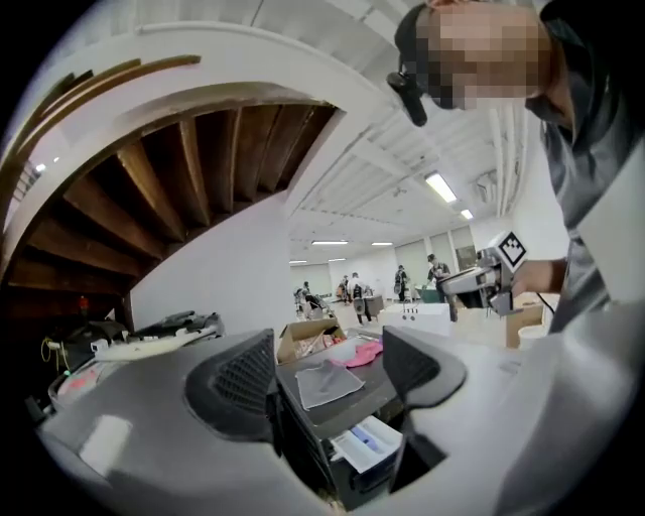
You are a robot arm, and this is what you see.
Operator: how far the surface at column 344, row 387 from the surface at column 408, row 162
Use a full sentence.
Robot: The actual distance between the surface at column 344, row 387 and the surface at column 408, row 162 is close to 7.8 feet.
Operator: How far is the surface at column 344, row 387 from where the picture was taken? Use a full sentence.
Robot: Along the camera's viewing axis, the surface at column 344, row 387 is 1.5 feet out.
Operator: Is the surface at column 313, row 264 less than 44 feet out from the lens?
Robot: yes
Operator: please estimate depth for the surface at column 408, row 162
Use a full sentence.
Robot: Looking through the camera, the surface at column 408, row 162 is about 5.6 feet away.
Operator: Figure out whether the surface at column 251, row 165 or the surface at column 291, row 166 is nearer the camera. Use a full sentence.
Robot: In the comparison between the surface at column 291, row 166 and the surface at column 251, row 165, the closer to the camera is the surface at column 251, row 165.
